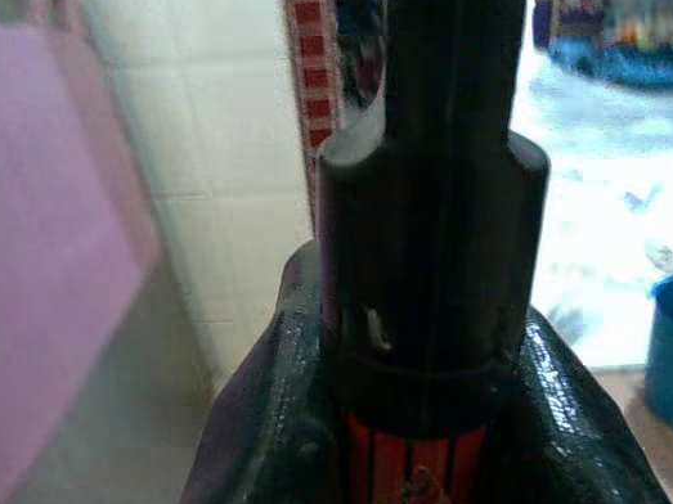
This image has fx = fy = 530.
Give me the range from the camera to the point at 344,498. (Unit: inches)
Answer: 2.6
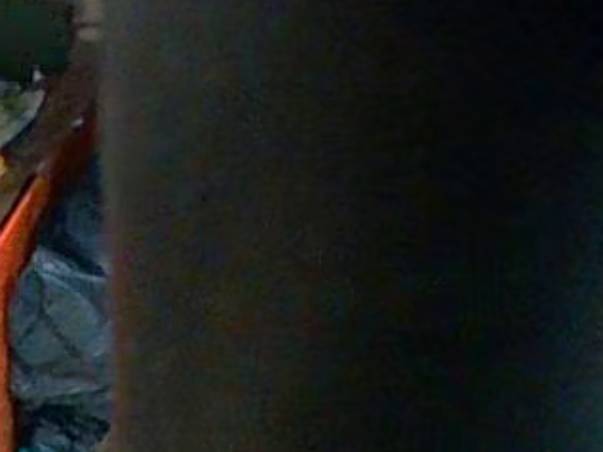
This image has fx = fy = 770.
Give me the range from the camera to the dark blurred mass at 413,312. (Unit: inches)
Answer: 2.6
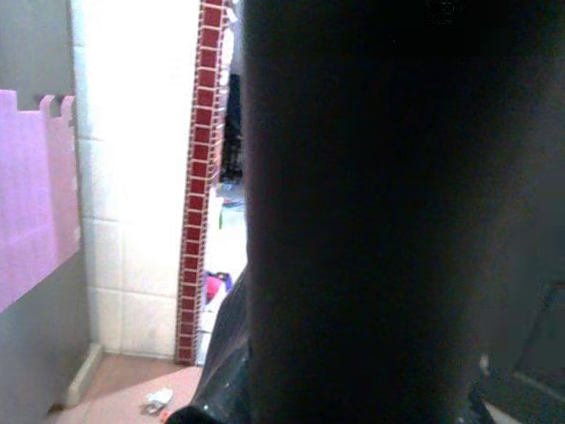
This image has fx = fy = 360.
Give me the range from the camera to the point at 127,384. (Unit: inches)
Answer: 43.5
